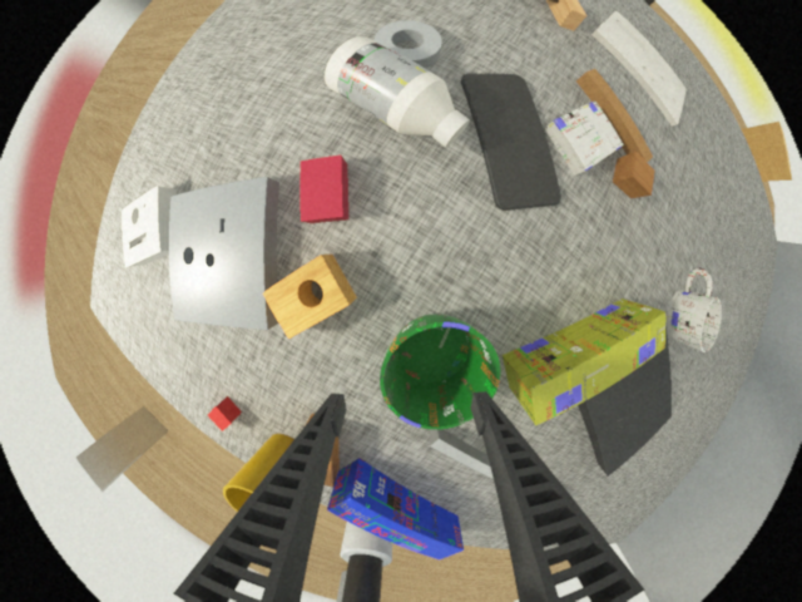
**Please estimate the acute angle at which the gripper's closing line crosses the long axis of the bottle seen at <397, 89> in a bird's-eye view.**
~42 degrees

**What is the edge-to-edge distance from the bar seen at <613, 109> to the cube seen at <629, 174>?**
~8 millimeters

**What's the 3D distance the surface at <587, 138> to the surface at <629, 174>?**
~60 millimeters

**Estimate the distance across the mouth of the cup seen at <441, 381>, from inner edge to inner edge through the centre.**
~80 millimeters

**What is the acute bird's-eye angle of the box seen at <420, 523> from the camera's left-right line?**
~45 degrees

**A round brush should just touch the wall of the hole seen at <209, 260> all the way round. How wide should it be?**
~14 millimeters

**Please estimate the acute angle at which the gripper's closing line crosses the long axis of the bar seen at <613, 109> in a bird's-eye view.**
~54 degrees

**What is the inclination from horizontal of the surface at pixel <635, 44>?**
~2 degrees

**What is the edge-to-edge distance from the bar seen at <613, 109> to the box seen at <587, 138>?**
~23 millimeters

